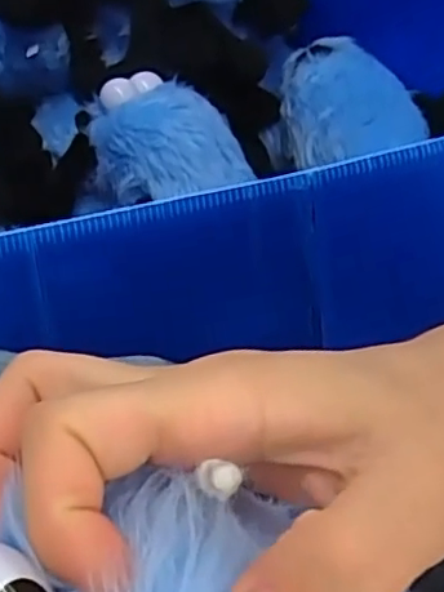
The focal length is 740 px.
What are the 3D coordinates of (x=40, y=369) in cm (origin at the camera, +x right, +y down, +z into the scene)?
(-4.3, 1.7, 17.3)

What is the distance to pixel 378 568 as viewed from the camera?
0.425 ft

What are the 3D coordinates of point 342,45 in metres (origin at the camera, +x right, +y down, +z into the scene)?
(0.125, -0.265, 0.785)

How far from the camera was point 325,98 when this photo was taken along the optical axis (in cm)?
73.9

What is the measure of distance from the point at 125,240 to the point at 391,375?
202 mm

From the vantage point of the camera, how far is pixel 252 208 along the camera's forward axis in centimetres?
36.9

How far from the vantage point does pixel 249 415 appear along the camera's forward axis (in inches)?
6.13

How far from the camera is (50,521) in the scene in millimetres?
136

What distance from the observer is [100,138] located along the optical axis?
0.645m

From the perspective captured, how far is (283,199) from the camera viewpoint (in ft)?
1.227

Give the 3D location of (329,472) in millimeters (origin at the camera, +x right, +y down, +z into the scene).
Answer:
(22, 36, 158)

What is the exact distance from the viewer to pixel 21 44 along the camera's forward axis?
743 millimetres

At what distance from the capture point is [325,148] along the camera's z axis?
0.700 metres

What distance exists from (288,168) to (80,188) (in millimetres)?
226

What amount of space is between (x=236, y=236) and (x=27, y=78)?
51.6 cm
